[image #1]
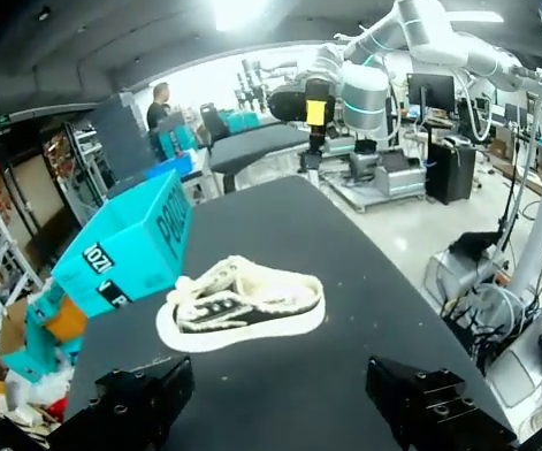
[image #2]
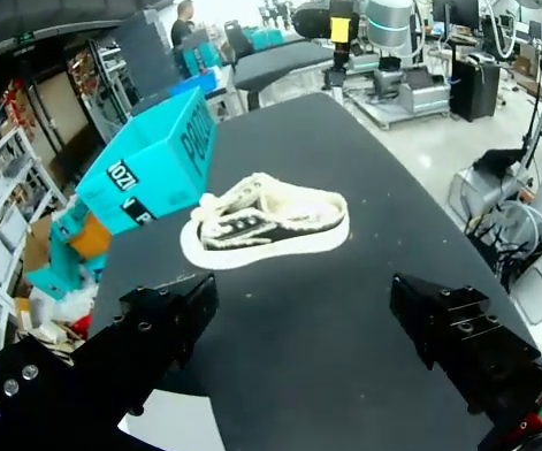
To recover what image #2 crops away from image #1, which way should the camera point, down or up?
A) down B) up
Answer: B
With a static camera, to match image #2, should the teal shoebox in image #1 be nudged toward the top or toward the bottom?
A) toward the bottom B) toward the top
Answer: B
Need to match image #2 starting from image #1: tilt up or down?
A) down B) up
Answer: A
